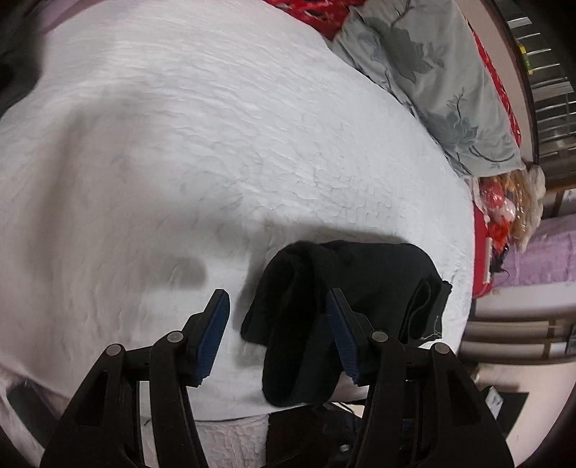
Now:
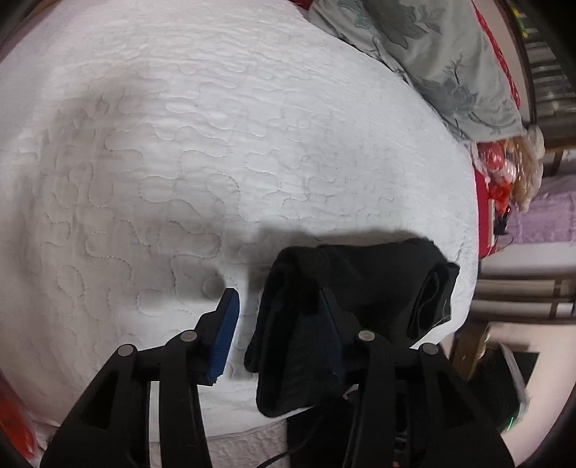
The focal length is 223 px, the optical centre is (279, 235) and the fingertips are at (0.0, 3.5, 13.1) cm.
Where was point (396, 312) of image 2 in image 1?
[388, 315]
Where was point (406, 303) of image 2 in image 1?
[398, 307]
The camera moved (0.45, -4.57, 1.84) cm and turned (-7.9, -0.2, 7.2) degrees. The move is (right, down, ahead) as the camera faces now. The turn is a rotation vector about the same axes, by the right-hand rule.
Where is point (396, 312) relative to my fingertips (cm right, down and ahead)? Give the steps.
Match in image 1: (388, 315)
Lens distortion: too large to triangulate
Depth by eye ≈ 19.4 cm
Right of the camera ≈ 12.0 cm
Down from the camera ≈ 7.8 cm
From the fingertips = (right, down, depth) - fingertips = (12.0, 7.8, 19.4) - (0.0, 3.5, 13.1) = (12.0, 4.3, 6.3) cm
Between the fingers? no
